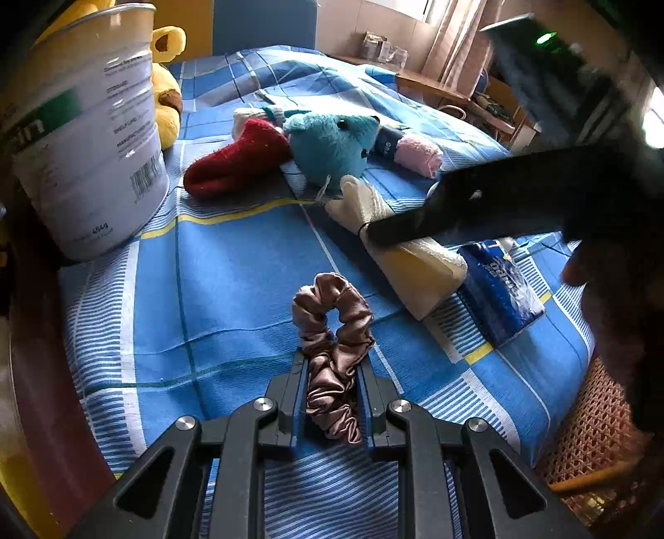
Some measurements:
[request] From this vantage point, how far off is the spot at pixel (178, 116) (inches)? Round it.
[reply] 7in
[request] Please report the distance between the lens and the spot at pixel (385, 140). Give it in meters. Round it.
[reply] 0.24m
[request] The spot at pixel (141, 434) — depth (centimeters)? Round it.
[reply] 8cm
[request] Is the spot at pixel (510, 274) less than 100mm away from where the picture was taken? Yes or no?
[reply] No
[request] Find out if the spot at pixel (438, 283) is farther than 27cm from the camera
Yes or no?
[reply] No
